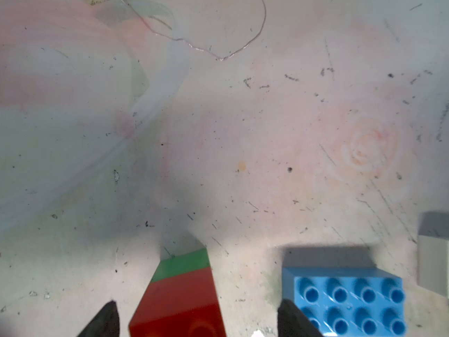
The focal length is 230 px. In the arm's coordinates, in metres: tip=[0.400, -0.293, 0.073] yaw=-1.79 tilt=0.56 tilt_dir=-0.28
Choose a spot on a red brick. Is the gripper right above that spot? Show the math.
Red brick: pixel (179, 331)
Going straight down, the gripper lands at: (198, 304)
Error right in the image ≈ -0.007 m
Error up in the image ≈ 0.000 m
Image right, in the arm's axes = (cos(yaw), sin(yaw)) = (cos(-1.79), sin(-1.79)) = (-0.217, -0.976)
Image up, in the arm's axes = (-sin(yaw), cos(yaw)) = (0.976, -0.217)
Move = error right × image right + error up × image up = -0.007 × (-0.217, -0.976) + 0.000 × (0.976, -0.217) = (0.002, 0.007) m
Goal = tip + move = (0.400, -0.293) + (0.002, 0.007) = (0.402, -0.286) m
Length of the move = √(0.002² + 0.007²) = 0.007 m
Lined up (within 0.02 m)? 0.007 < 0.02, so yes
